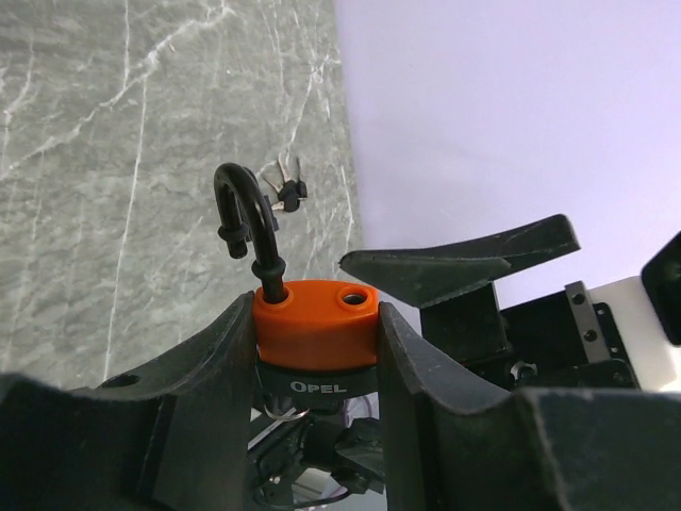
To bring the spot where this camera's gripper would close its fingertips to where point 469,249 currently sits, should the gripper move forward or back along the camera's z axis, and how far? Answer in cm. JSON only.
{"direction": "forward", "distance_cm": 7.2}

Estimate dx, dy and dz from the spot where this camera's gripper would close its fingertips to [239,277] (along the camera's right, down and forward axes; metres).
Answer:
(-0.117, 0.006, 0.368)

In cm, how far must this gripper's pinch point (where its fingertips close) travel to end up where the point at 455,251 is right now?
10.1

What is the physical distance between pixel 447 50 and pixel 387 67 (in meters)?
0.105

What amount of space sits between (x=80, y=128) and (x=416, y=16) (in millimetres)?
543

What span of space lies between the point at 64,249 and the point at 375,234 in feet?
1.753

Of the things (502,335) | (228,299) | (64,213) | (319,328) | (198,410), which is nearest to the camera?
(198,410)

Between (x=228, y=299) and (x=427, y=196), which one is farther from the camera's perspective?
(x=427, y=196)

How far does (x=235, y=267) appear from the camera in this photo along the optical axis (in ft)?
1.680

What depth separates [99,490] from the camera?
54 millimetres

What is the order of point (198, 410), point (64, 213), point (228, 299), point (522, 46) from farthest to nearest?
point (522, 46) > point (228, 299) > point (64, 213) > point (198, 410)

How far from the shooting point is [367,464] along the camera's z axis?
48.9 cm

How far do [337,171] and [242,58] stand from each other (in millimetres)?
237

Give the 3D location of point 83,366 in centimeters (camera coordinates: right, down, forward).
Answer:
(-22.6, 9.6, 36.5)

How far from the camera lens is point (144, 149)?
16.37 inches

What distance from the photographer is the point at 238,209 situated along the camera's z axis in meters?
0.137

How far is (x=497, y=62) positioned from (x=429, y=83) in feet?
0.356

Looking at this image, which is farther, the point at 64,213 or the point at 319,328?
the point at 64,213

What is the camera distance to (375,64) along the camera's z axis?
72.5 cm

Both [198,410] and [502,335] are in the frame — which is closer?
[198,410]

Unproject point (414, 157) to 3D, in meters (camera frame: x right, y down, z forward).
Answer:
(0.131, -0.176, 0.725)

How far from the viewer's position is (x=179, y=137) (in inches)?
17.64

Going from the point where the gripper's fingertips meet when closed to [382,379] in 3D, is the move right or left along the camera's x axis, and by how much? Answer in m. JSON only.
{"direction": "right", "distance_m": 0.019}

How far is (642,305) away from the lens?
0.200m

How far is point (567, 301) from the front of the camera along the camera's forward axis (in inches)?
8.59

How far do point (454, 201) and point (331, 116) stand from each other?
0.250m

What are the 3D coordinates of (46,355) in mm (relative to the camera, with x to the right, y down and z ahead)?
(-243, 80, 342)
